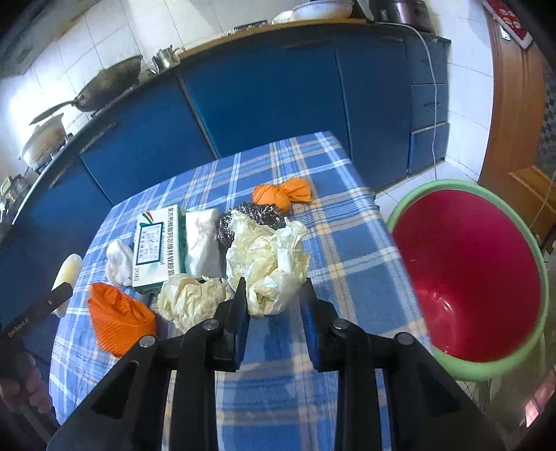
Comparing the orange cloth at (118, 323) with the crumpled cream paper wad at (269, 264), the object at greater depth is the orange cloth.
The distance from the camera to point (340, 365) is 6cm.
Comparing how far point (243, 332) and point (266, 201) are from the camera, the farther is point (266, 201).
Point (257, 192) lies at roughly 24cm from the camera.
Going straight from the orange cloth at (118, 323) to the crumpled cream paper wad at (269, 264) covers 16cm.
